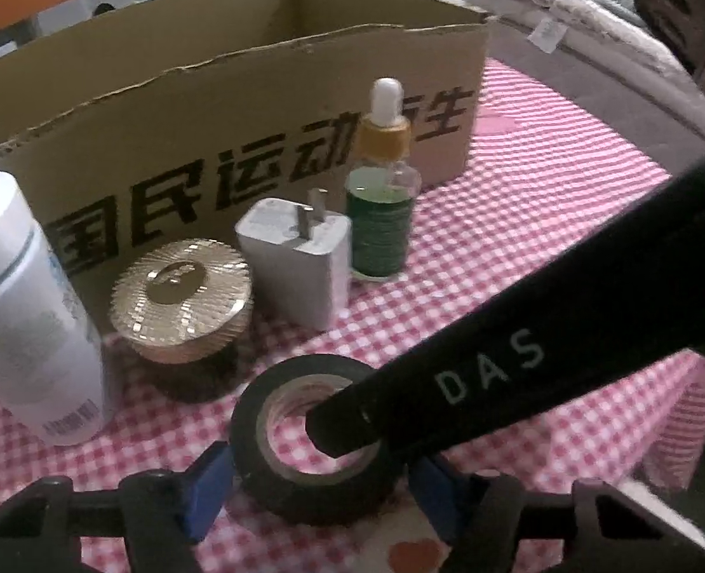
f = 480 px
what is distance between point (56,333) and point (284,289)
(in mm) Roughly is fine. Estimated: 96 mm.
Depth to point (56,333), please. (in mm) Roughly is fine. Depth: 139 mm.
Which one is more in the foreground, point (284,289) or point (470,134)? Should be point (284,289).
